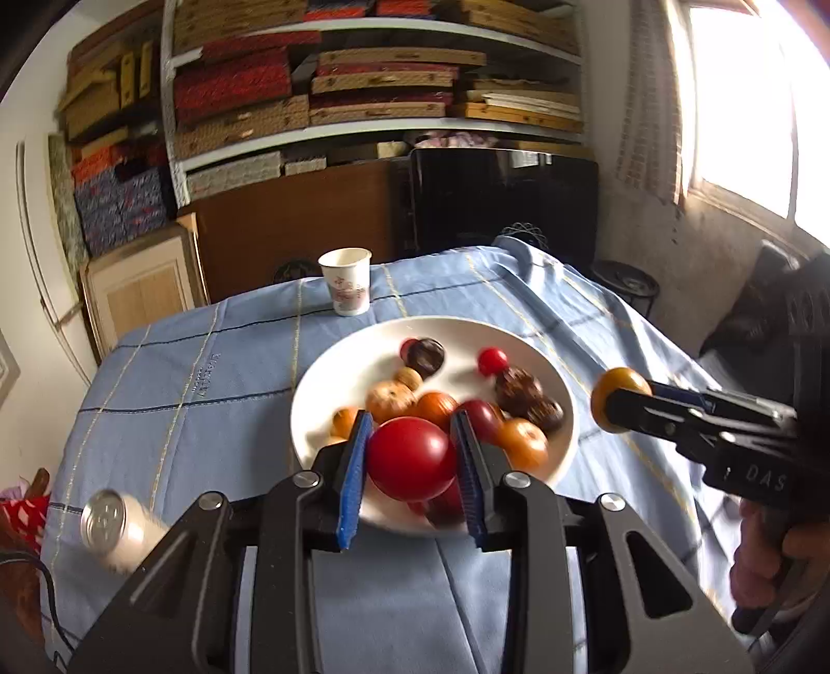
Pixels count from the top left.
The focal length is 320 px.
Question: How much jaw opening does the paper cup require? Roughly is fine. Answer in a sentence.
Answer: The breadth of the paper cup is about 0.06 m.

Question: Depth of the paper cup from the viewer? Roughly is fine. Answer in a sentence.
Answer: The z-distance from the camera to the paper cup is 0.43 m.

